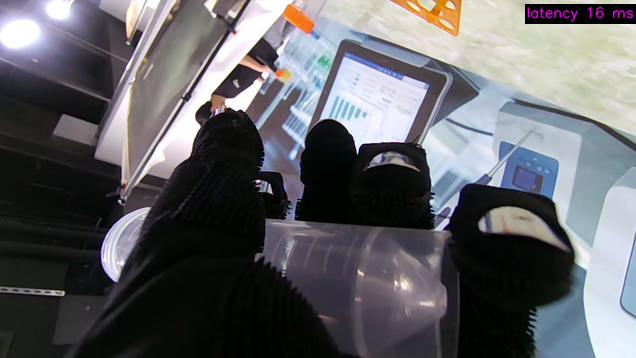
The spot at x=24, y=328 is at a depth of 2.07 m.
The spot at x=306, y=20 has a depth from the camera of 0.30 m.
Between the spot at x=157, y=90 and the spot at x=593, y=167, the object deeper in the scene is the spot at x=157, y=90.
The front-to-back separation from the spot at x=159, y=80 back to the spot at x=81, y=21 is 1.67 m.
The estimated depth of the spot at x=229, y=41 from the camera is 1.41 m.
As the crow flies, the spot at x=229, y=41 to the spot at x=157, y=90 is 0.76 m.
